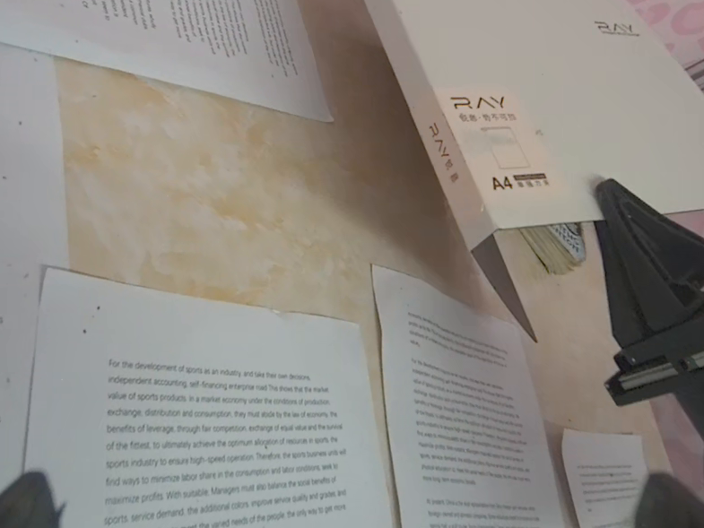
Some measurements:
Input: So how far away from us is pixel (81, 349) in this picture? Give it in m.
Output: About 0.265 m
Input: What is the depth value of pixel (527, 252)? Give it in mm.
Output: About 671 mm
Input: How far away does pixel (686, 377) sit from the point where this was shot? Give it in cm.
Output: About 31.1 cm
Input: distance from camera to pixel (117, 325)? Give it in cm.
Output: About 28.0 cm
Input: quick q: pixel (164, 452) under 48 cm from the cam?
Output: Yes
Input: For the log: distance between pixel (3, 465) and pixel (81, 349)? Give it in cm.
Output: About 4.9 cm
